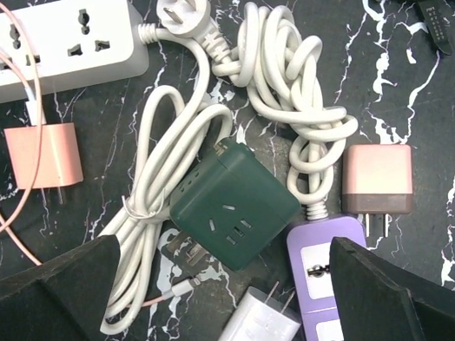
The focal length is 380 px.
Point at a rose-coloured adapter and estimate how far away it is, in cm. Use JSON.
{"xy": [379, 171], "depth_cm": 23.8}
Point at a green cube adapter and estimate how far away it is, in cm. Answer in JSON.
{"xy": [235, 206], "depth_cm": 21.0}
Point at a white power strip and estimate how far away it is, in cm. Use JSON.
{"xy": [89, 50], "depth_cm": 24.8}
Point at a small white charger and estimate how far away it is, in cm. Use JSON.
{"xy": [263, 324], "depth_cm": 24.5}
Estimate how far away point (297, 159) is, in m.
0.25
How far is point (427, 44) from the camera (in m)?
0.26
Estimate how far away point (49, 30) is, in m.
0.25
